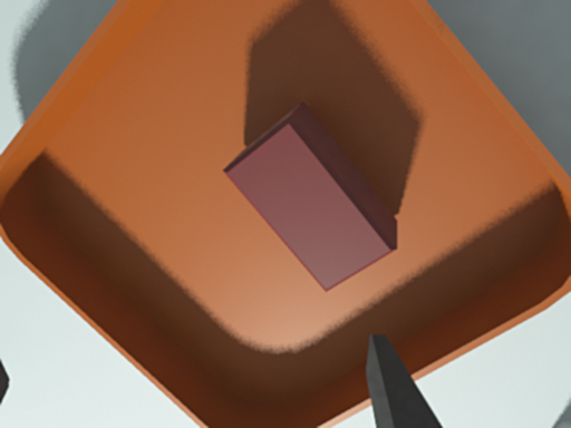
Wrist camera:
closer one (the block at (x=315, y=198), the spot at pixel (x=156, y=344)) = block at (x=315, y=198)
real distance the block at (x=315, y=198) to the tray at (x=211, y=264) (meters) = 0.06
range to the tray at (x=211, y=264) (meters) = 0.20
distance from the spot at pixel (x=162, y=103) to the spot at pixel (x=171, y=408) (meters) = 0.14
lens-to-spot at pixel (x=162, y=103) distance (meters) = 0.18
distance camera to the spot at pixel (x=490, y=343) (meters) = 0.19
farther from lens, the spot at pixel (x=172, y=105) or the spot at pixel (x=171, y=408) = spot at pixel (x=171, y=408)
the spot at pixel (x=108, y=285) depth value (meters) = 0.21
